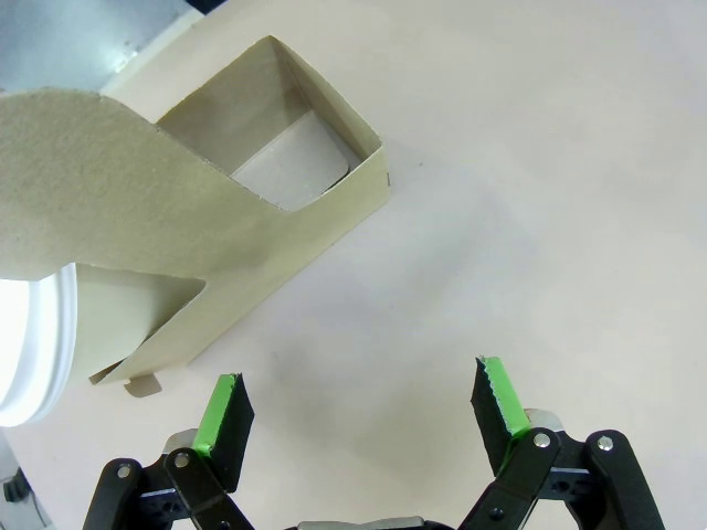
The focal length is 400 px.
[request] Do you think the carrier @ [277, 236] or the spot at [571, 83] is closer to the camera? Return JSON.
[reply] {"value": "carrier @ [277, 236]"}
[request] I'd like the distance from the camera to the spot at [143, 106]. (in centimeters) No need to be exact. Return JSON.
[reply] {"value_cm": 28}
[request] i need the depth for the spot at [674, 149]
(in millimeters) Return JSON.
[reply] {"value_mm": 220}
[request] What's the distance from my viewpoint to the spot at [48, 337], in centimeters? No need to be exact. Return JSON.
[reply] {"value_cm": 9}
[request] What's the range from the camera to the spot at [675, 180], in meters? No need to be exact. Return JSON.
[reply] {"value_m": 0.22}
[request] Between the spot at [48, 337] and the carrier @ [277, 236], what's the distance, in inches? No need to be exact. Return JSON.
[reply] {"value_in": 4}
